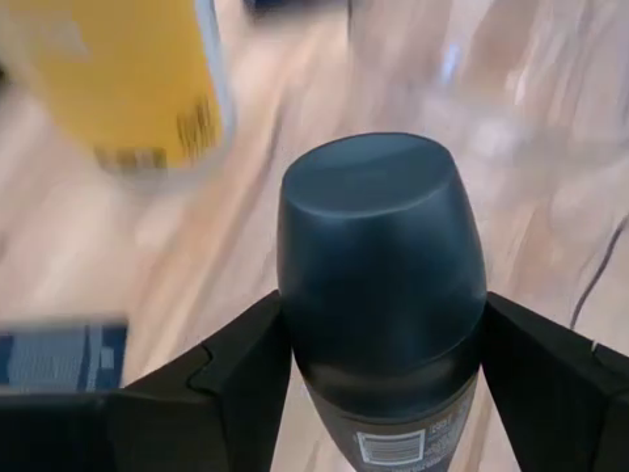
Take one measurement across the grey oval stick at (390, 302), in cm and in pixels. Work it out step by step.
Actual size ~ 4.1 cm
Edges: (283, 302), (485, 302)
Size in the image = 485 - 283 = 202 px
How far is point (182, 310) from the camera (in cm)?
26.5
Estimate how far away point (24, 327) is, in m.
0.248
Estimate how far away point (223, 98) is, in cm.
26.4
